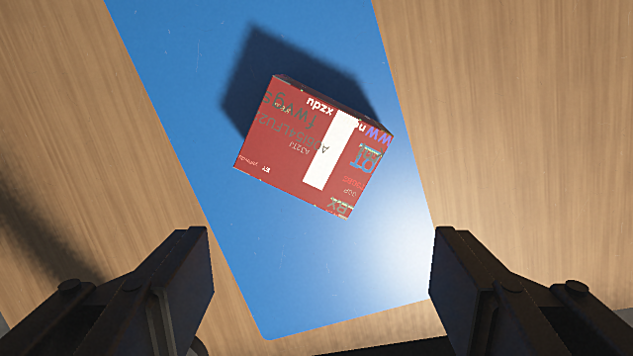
Query: Going 9 in along the direction the fingers point: short of the box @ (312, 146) still? Reply YES or NO.
Result: NO.
Query: What translation, sideways and vertical only, points the jaws at point (227, 106) (inches)? Roughly is fine. Just the number. Positive means right and up.
Result: -3, +1
Query: What distance along the pointing axis separates the jaws from point (228, 224) (inches)? Roughly is fine. Just the number.
Result: 9
Query: Moving forward 5 in along where it's aimed, does the hand stay short of point (123, 239)? Reply YES or NO.
Result: YES.
